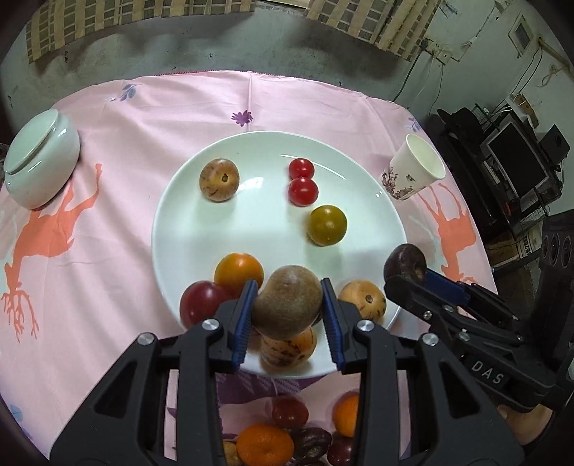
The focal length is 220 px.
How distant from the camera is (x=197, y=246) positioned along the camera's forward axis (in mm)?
193

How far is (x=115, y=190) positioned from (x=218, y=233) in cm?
13.4

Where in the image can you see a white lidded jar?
(40,158)

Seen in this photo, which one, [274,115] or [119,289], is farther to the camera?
[274,115]

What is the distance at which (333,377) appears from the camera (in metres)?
0.17

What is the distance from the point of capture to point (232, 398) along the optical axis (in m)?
0.14

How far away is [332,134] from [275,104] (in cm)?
10.4

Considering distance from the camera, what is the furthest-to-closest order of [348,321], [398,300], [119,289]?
[119,289], [398,300], [348,321]

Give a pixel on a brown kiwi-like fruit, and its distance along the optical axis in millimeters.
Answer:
[287,301], 96 millimeters

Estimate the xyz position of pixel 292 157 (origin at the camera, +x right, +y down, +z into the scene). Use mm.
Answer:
(7, -86, 258)

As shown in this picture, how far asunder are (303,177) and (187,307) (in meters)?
0.17

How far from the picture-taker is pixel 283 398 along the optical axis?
148 millimetres

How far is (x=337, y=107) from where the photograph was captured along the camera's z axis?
35.2 cm

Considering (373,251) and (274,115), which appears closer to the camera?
(373,251)

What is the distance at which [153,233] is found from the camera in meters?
0.16

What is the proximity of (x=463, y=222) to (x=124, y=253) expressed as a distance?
1.626 feet

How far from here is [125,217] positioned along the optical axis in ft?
0.60

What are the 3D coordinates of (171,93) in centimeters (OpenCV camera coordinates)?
(-18.7, -22.0, 27.3)

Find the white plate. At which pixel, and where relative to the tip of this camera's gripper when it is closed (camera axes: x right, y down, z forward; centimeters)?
(258, 233), offset (-2.7, -3.0, 8.6)

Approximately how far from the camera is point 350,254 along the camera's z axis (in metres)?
0.23
